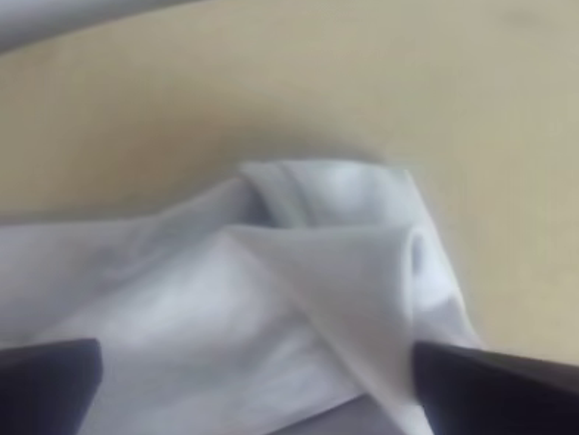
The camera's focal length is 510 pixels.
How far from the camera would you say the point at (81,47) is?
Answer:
About 29.4 centimetres from the camera.
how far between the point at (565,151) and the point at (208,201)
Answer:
That's roughly 15.6 centimetres.
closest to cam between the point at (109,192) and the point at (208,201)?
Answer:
That's the point at (208,201).
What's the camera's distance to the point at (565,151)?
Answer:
19.8 centimetres from the camera.
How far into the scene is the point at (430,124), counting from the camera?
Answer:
About 21.8 centimetres from the camera.
